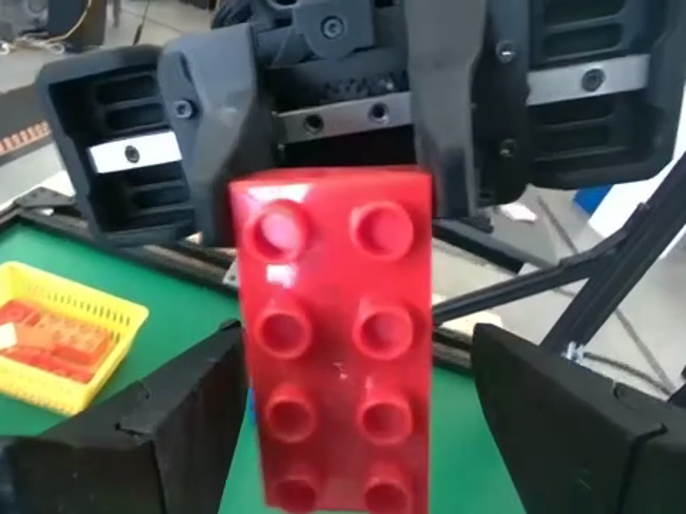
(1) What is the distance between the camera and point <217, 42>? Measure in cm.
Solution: 12.8 centimetres
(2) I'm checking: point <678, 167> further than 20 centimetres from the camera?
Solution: yep
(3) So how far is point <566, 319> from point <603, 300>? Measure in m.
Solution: 0.052 metres
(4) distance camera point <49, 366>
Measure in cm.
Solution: 40.1 centimetres
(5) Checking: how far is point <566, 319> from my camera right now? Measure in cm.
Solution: 60.0 centimetres
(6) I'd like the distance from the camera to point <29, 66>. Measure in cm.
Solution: 316.3 centimetres
